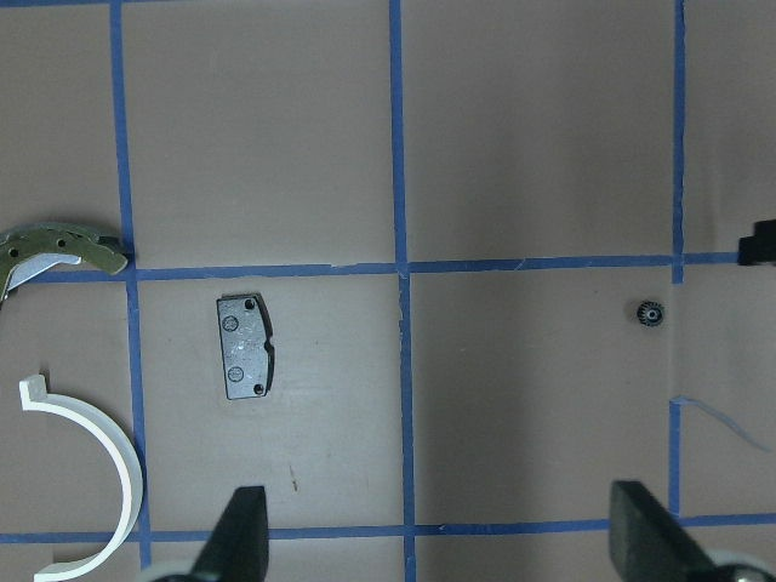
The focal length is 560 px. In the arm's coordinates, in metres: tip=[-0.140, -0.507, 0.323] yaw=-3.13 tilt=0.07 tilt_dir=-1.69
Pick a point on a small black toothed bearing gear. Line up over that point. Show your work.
Small black toothed bearing gear: at (650, 312)
Going straight down, the gripper lands at: (405, 340)
Offset right in the image ≈ 0.215 m
Offset up in the image ≈ 0.022 m
Image right, in the arm's axes = (cos(yaw), sin(yaw)) = (cos(-3.13), sin(-3.13)) = (-1.000, -0.012)
Image up, in the arm's axes = (-sin(yaw), cos(yaw)) = (0.012, -1.000)
Move = offset right × image right + offset up × image up = 0.215 × (-1.000, -0.012) + 0.022 × (0.012, -1.000) = (-0.215, -0.025) m
Target = tip + move = (-0.140, -0.507) + (-0.215, -0.025) = (-0.355, -0.532) m
Length of the move = √((-0.215)² + (-0.025)²) = 0.216 m
Lined up before moving (within 0.02 m)? 0.216 ≥ 0.02, so no
